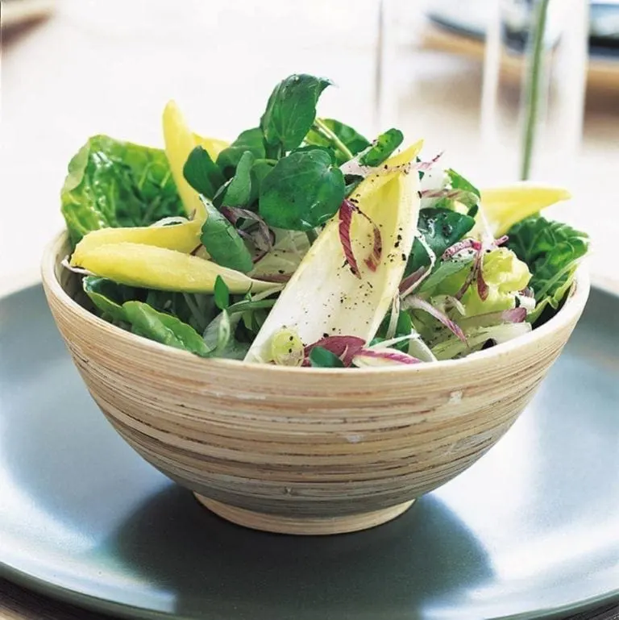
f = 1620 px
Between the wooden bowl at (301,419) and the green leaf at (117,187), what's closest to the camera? Pretty sure it's the wooden bowl.
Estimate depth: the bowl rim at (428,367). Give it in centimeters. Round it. It's about 43 cm away.
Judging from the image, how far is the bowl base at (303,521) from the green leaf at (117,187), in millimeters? About 155 mm.
